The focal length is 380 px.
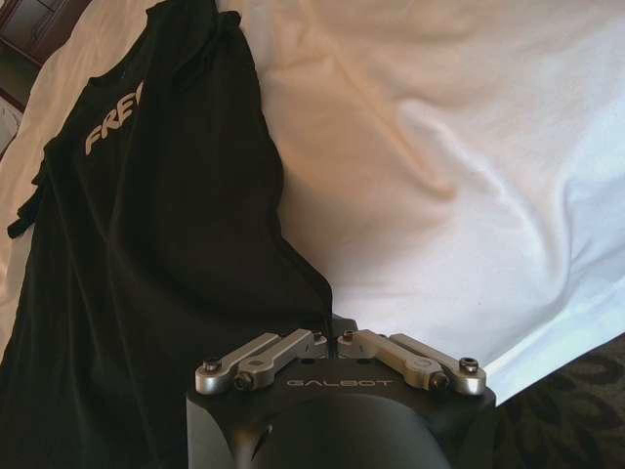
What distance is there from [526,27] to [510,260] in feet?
0.44

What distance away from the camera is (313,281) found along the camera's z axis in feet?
0.77

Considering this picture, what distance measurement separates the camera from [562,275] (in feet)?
0.77

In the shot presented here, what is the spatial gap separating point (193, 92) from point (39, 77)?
4.463ft

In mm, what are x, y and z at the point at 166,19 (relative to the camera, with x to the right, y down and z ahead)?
(-207, -323, 560)

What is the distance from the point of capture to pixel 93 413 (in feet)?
0.98

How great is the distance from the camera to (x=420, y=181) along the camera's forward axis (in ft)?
0.78

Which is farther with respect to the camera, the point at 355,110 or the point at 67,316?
the point at 67,316

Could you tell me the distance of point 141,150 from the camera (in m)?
0.40

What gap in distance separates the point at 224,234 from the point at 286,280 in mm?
74

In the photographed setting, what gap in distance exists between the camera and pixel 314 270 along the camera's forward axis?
240 mm

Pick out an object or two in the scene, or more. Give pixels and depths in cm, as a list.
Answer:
- T-shirt (147, 244): 32.8 cm

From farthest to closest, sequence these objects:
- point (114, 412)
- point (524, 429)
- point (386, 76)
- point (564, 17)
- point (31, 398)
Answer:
point (524, 429)
point (31, 398)
point (114, 412)
point (386, 76)
point (564, 17)

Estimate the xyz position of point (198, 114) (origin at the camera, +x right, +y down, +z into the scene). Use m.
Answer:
(-0.111, -0.126, 0.391)

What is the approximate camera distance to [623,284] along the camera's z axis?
294 mm

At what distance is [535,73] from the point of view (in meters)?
0.21

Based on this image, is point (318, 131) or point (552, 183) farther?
point (318, 131)

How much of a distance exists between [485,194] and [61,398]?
15.23 inches
